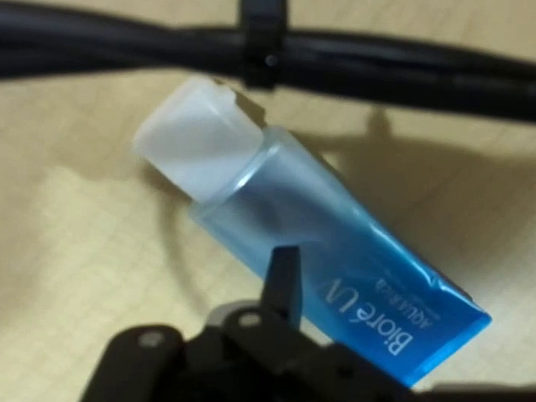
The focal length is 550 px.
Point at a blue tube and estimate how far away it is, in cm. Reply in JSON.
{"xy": [340, 234], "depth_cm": 18.5}
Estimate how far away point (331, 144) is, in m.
0.20
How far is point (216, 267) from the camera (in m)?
0.20
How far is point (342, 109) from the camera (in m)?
0.19
